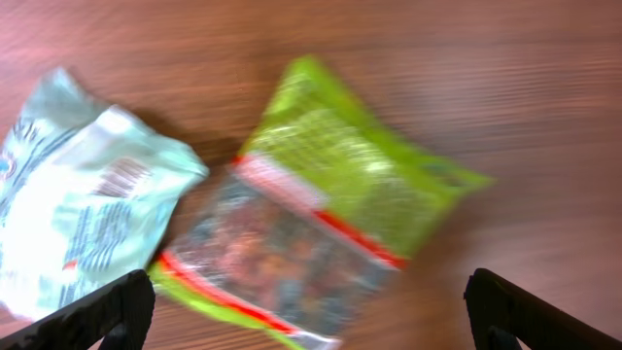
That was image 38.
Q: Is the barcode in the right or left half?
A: left
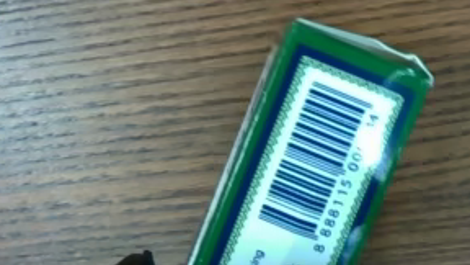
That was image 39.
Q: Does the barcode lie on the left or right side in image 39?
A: right
